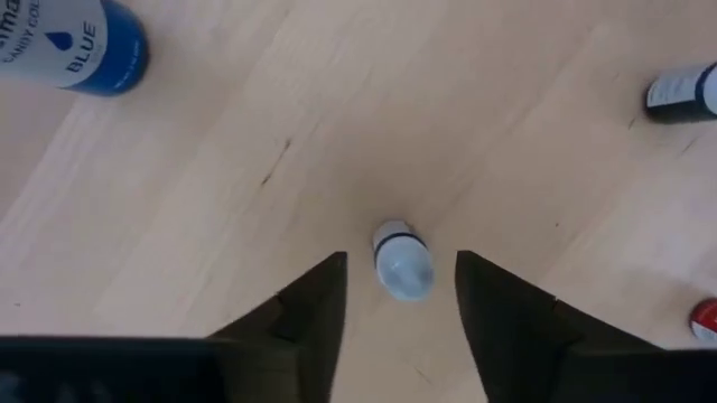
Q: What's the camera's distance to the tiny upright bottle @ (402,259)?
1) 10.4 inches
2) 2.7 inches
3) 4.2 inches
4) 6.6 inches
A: 3) 4.2 inches
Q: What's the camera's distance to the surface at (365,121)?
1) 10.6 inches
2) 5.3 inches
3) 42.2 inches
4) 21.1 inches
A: 2) 5.3 inches
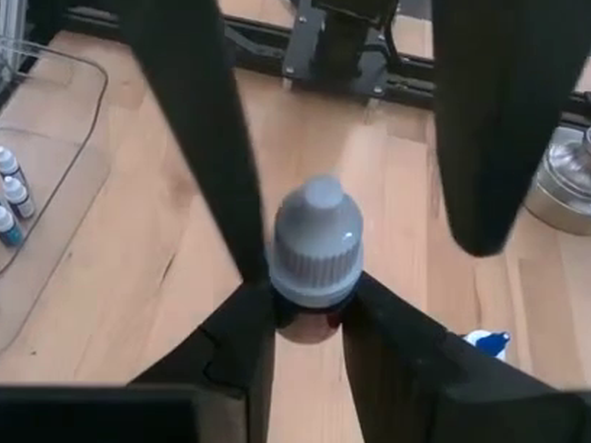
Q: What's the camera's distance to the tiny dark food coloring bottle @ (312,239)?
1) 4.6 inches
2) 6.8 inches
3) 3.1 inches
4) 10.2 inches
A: 3) 3.1 inches
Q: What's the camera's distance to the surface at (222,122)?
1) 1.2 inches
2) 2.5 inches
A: 2) 2.5 inches
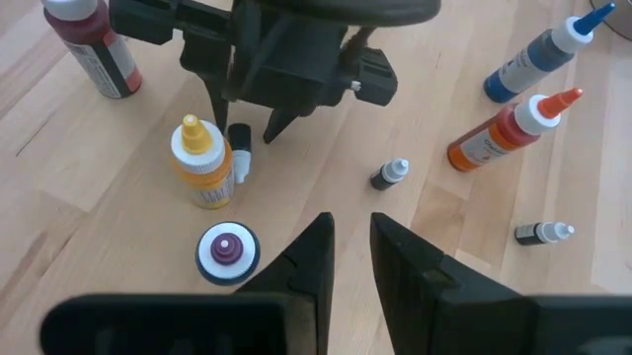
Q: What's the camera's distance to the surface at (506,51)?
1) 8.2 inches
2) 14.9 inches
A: 2) 14.9 inches
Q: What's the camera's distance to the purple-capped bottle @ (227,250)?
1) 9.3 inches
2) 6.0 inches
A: 2) 6.0 inches
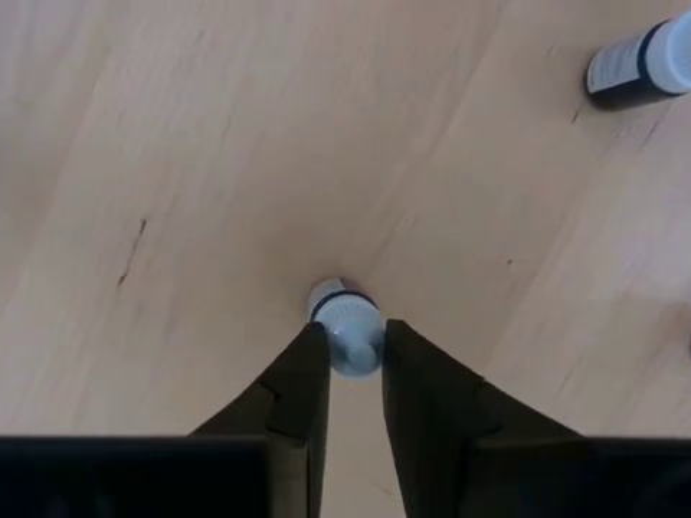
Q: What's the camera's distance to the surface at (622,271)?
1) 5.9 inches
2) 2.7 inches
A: 1) 5.9 inches
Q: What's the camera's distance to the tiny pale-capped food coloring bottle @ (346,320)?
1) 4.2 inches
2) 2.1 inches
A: 1) 4.2 inches
